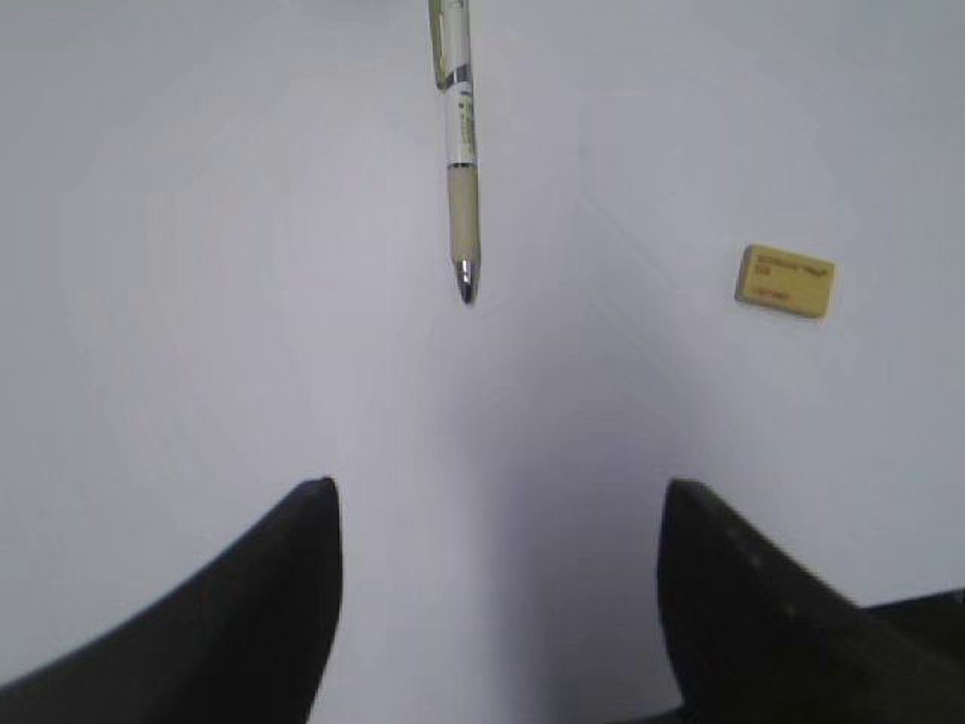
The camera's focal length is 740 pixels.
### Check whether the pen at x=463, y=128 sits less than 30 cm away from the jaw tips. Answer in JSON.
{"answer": true}

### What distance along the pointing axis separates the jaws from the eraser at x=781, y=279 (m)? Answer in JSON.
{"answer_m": 0.173}

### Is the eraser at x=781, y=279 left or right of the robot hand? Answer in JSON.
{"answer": "right"}

